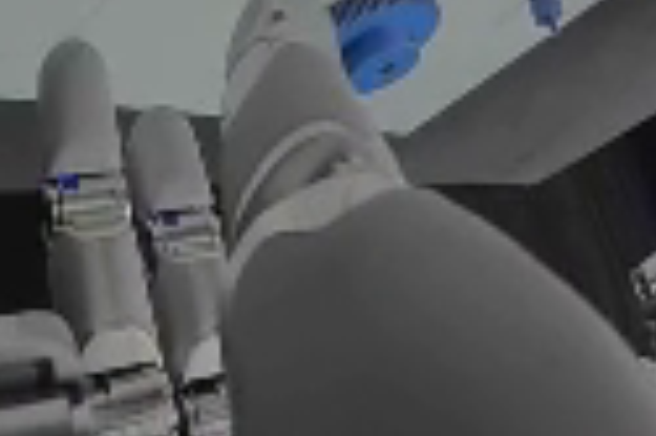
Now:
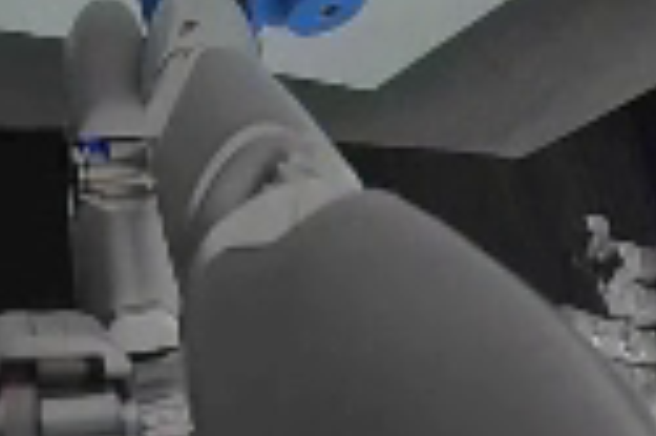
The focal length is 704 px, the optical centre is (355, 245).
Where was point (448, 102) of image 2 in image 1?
[476, 138]
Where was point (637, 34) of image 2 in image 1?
[653, 62]
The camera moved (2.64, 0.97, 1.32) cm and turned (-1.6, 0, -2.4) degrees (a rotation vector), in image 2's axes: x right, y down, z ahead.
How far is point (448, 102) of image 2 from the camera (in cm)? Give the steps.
Match in image 1: (476, 138)
Lens distortion: too large to triangulate
Depth by eye ≈ 55.3 cm
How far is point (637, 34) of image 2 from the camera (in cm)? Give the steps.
Match in image 1: (653, 62)
Lens distortion: too large to triangulate
Depth by eye ≈ 55.0 cm
